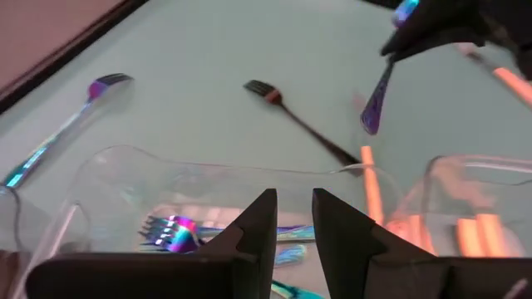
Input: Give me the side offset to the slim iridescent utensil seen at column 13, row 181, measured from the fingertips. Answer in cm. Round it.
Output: left: 31
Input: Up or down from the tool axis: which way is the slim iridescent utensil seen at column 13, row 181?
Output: down
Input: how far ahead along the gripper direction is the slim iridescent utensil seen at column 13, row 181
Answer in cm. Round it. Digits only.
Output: 18
